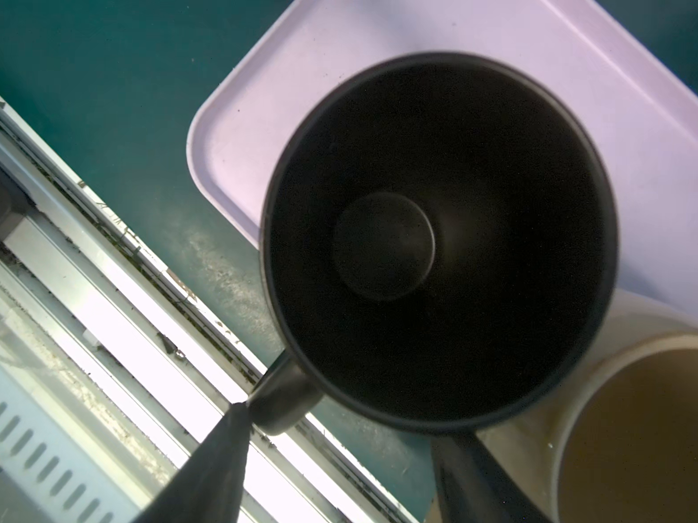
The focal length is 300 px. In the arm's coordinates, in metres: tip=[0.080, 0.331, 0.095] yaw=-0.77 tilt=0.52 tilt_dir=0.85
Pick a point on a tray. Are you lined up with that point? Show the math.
Tray: pixel (665, 116)
Where the gripper would land: (329, 410)
Gap right in the image ≈ 0.201 m
Gap up in the image ≈ 0.128 m
Image right, in the arm's axes = (cos(yaw), sin(yaw)) = (cos(-0.77), sin(-0.77)) = (0.718, -0.696)
Image up, in the arm's axes = (-sin(yaw), cos(yaw)) = (0.696, 0.718)
Move = gap right × image right + gap up × image up = 0.201 × (0.718, -0.696) + 0.128 × (0.696, 0.718) = (0.233, -0.048) m
Target = tip + move = (0.080, 0.331) + (0.233, -0.048) = (0.313, 0.283) m
Length of the move = √(0.233² + (-0.048)²) = 0.238 m
Lined up (within 0.02 m)? 0.238 ≥ 0.02, so no
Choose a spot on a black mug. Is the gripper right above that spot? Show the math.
Black mug: pixel (436, 240)
Where the gripper would land: (329, 410)
Gap right in the image ≈ 0.054 m
Gap up in the image ≈ 0.056 m
Image right, in the arm's axes = (cos(yaw), sin(yaw)) = (cos(-0.77), sin(-0.77)) = (0.718, -0.696)
Image up, in the arm's axes = (-sin(yaw), cos(yaw)) = (0.696, 0.718)
Move = gap right × image right + gap up × image up = 0.054 × (0.718, -0.696) + 0.056 × (0.696, 0.718) = (0.078, 0.003) m
Target = tip + move = (0.080, 0.331) + (0.078, 0.003) = (0.158, 0.334) m
Length of the move = √(0.078² + 0.003²) = 0.078 m
Lined up (within 0.02 m)? 0.078 ≥ 0.02, so no
